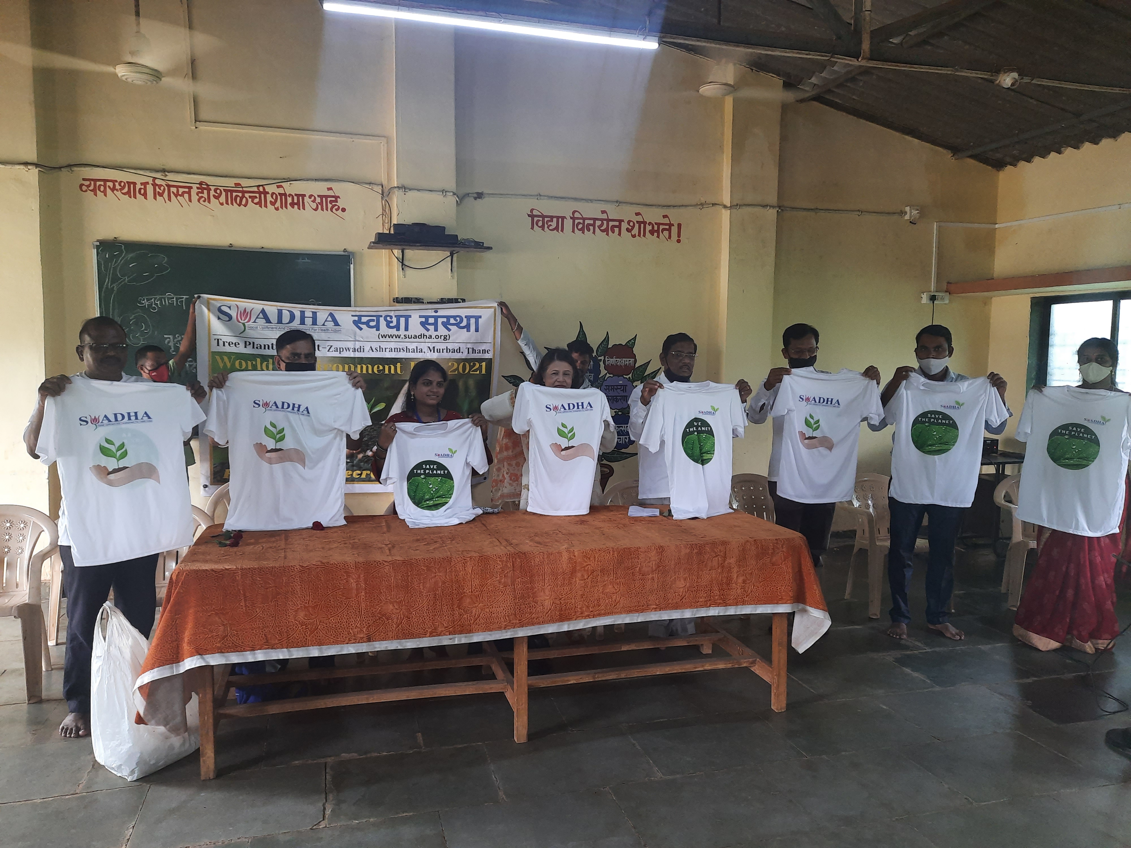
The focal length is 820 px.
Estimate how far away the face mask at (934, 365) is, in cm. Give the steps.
Endpoints: (918, 362), (949, 359)
Actual size ≈ 16.8 cm
Apparent size = √((949 - 918)² + (362 - 359)²) = 31 px
Depth = focal length · actual size / apparent size = 820 · 16.8 / 31 = 444.4 cm
